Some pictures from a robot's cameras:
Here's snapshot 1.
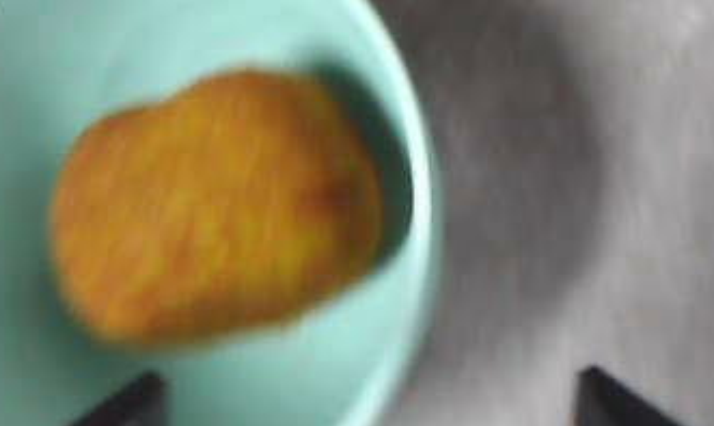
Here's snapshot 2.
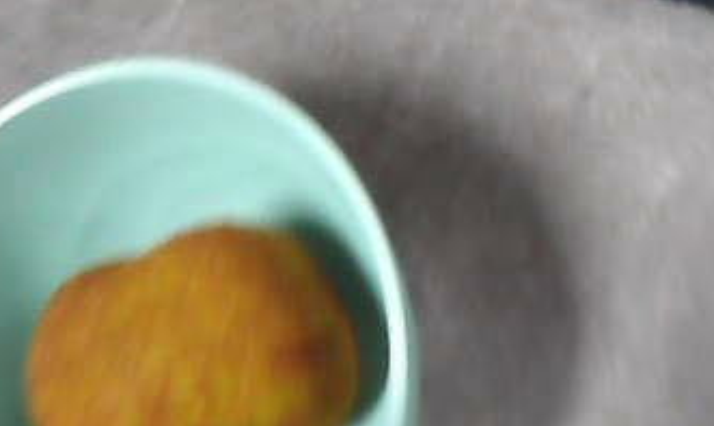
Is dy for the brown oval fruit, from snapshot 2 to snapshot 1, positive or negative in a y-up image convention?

positive

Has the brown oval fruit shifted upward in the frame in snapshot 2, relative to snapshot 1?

no

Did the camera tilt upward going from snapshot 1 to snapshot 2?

yes

